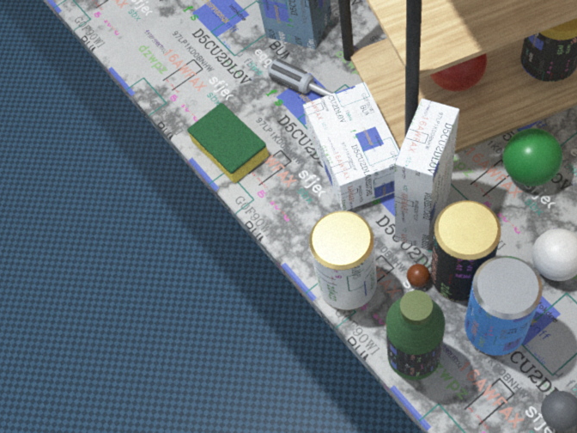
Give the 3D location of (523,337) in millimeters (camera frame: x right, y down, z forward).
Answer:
(244, 125, 870)

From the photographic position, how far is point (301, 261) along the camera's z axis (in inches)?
38.42

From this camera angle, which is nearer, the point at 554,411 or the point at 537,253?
the point at 554,411

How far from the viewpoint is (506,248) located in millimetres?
953

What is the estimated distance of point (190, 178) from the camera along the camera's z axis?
1899 mm

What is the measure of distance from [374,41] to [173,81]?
27.1 centimetres

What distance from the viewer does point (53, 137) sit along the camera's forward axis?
1.994 meters

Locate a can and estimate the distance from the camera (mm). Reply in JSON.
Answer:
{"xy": [343, 259], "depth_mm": 838}

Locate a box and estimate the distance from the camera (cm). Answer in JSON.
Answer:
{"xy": [353, 145], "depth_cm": 96.1}

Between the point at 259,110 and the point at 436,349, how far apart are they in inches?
16.08

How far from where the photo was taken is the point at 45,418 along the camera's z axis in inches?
66.41

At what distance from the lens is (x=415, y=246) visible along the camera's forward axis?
38.09 inches

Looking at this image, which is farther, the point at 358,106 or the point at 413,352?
the point at 358,106

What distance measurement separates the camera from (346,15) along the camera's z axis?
101.7 centimetres

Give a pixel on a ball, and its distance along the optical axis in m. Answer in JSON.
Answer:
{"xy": [532, 157], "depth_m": 0.932}

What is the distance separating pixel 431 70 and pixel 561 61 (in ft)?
0.781

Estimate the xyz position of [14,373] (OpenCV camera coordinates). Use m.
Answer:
(-0.561, 0.320, 1.738)

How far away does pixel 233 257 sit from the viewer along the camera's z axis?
1798 mm

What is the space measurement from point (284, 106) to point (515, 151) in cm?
30.1

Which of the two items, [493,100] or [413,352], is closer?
[413,352]
